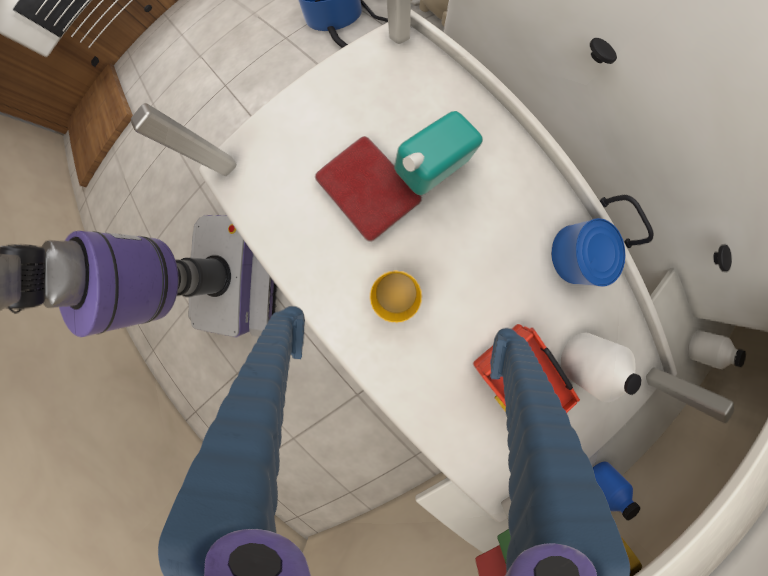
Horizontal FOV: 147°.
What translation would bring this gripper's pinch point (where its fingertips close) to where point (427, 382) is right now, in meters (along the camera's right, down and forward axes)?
(0.083, 0.158, 0.348)

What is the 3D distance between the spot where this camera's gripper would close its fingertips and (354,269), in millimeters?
361

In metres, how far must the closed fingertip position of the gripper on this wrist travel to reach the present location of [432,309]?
0.349

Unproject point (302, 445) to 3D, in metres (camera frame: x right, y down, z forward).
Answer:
(-0.475, 0.919, 1.541)

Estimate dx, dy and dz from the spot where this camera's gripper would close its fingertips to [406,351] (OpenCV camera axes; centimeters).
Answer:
(3.4, 8.5, 34.6)

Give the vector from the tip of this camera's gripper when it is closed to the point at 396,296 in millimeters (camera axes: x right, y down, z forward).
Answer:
(11, -35, 336)

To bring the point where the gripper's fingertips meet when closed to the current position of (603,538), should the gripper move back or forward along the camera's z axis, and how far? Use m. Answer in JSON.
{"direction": "back", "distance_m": 0.261}

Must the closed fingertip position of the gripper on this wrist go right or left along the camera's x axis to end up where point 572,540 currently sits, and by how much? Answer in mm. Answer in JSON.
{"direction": "right", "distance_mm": 27}

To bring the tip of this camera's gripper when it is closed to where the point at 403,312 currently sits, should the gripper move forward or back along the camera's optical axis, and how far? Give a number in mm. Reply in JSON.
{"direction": "forward", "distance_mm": 329}

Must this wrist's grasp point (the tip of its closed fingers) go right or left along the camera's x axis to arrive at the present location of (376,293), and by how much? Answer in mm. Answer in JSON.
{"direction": "left", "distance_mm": 31}

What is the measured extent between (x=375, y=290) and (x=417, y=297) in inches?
3.44

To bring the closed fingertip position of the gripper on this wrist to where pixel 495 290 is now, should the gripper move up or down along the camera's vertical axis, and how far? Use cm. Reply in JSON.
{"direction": "up", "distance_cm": 4.8}

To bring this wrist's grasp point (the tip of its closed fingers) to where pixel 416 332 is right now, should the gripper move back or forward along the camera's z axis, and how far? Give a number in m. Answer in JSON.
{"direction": "forward", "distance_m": 0.342}

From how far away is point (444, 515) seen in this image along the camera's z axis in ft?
2.228

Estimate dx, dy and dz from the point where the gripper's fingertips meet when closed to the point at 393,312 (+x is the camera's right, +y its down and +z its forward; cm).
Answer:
(0.5, -0.1, 33.8)

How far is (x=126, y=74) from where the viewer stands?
4.788 feet

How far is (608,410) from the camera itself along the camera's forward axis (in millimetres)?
626

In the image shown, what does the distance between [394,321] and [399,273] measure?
0.122 meters

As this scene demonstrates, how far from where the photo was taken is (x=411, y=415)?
2.141 feet
